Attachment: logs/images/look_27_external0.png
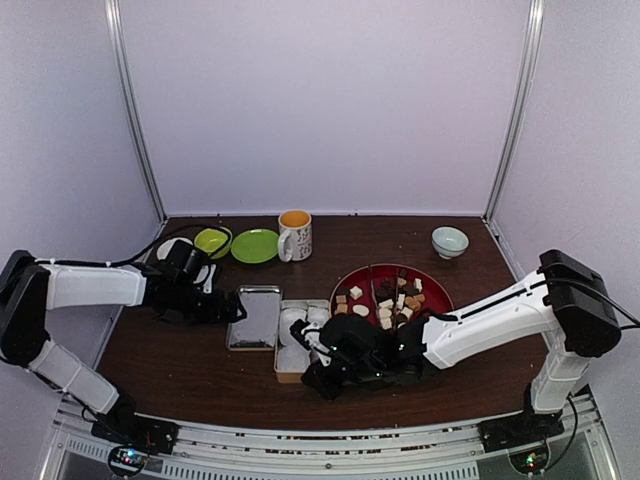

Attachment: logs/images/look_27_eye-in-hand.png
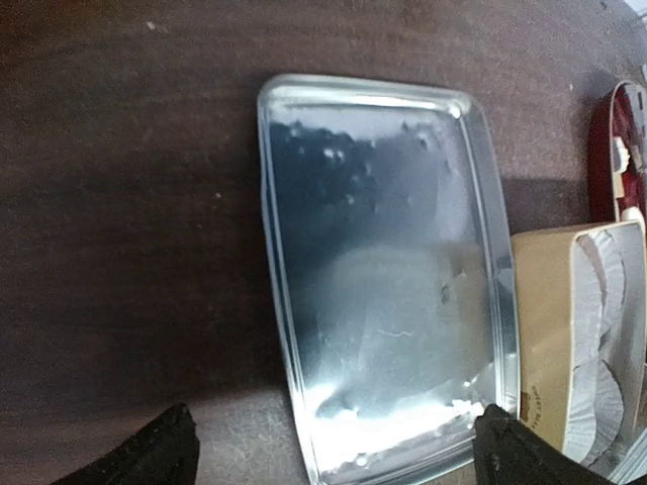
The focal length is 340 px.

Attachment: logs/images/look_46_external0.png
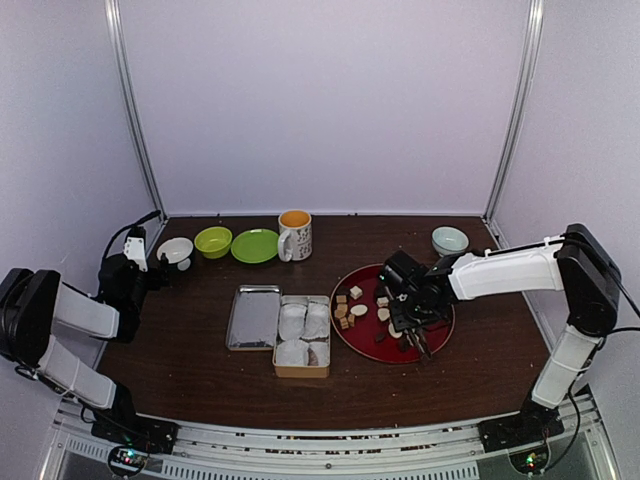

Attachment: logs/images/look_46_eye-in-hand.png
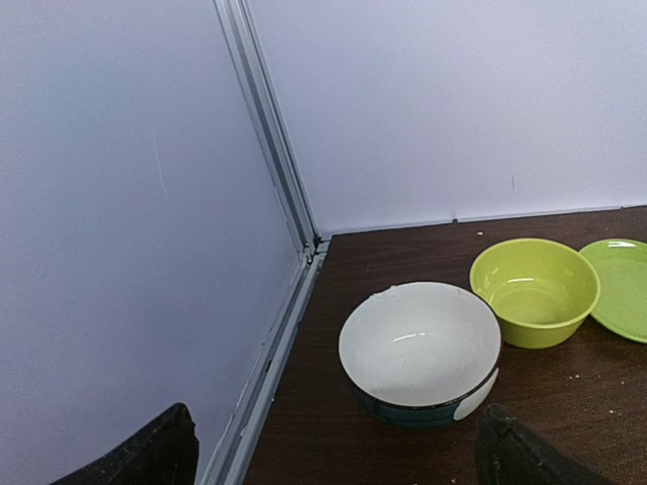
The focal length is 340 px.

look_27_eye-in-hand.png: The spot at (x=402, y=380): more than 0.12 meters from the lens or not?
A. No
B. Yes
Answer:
B
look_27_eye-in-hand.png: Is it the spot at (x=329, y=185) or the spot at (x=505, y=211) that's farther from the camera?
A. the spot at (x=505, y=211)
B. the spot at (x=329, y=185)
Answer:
A
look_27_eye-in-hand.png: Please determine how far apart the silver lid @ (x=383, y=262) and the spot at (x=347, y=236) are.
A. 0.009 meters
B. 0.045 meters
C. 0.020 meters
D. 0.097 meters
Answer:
C
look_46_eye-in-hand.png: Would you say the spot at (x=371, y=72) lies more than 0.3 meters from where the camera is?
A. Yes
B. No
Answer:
A
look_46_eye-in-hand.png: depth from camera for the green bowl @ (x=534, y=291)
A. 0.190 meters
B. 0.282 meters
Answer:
B
